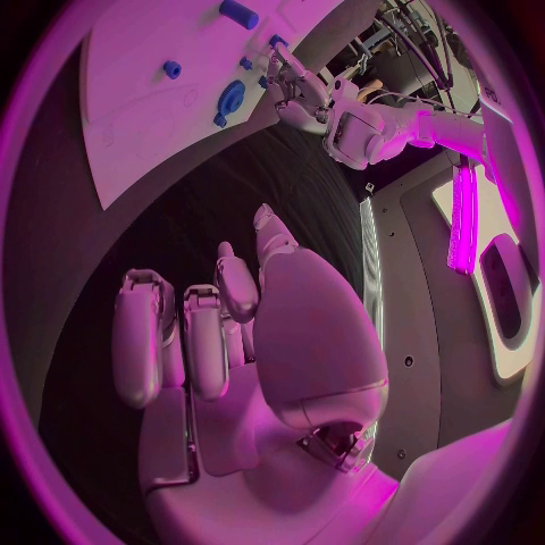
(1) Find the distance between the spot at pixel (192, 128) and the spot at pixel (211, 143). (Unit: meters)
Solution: 0.129
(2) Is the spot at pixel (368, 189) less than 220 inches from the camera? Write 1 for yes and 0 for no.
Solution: 1
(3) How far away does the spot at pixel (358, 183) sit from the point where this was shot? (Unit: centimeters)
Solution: 256.3
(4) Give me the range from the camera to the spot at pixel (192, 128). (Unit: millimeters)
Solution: 194
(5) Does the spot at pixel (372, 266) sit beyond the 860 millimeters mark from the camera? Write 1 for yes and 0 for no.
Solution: 1
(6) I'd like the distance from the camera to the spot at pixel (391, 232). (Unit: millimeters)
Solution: 1779
